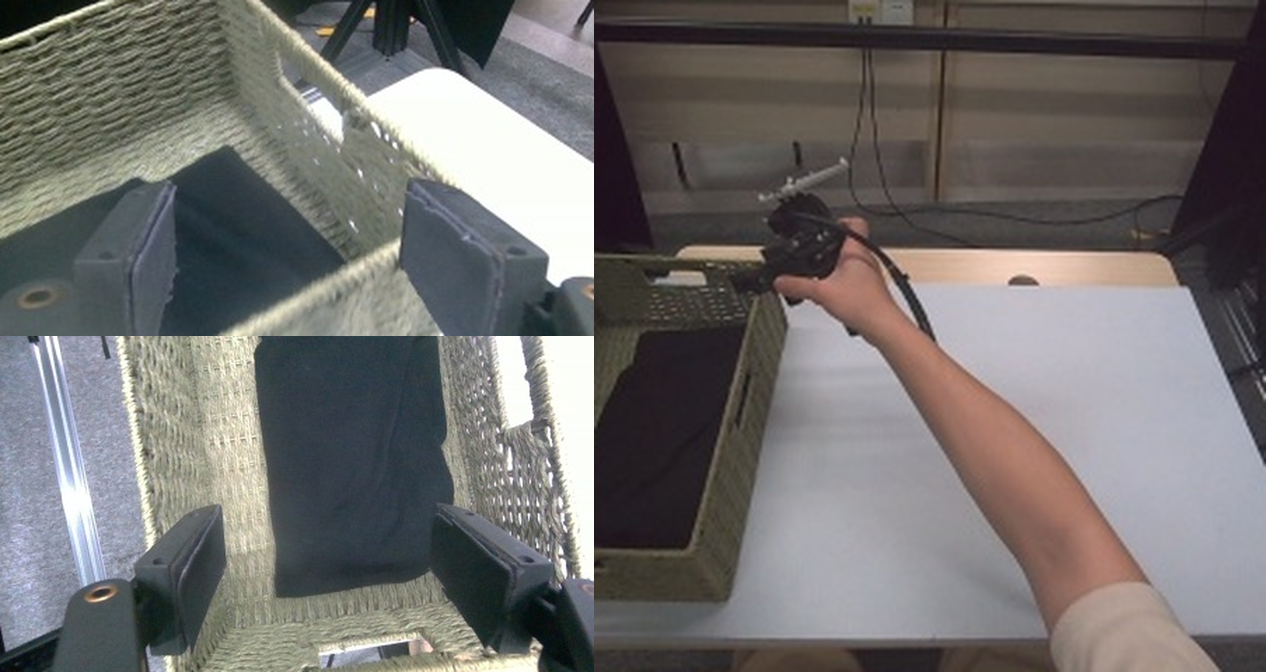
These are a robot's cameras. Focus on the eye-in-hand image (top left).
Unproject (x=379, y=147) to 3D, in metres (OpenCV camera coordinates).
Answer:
(0.038, -0.009, 0.213)

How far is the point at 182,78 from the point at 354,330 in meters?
0.256

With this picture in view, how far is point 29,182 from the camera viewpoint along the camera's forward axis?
1.108ft

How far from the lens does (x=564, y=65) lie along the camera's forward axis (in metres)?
1.397

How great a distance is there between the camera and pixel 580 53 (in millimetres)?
1426

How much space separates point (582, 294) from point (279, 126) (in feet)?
0.913

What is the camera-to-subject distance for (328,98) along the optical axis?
0.768 ft

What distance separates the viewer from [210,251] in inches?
10.82

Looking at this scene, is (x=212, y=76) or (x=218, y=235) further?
(x=212, y=76)

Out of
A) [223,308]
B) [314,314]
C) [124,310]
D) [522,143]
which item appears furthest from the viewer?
[522,143]

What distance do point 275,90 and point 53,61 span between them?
157 millimetres

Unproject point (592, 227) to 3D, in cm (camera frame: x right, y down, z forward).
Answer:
(19.7, 4.0, 31.7)

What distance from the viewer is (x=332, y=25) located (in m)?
1.683

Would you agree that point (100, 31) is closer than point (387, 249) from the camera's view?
No

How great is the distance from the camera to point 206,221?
11.45 inches

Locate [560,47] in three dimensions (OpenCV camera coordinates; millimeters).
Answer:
(799, -365, 1453)

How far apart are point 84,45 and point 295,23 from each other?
1479mm

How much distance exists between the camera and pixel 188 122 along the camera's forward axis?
1.238 feet

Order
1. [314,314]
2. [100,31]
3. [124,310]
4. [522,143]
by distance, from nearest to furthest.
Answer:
[124,310]
[314,314]
[100,31]
[522,143]

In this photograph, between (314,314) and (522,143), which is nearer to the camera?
(314,314)

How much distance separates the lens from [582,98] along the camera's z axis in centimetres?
130.4

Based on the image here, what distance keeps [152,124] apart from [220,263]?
0.159 m

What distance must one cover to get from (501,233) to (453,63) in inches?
52.96
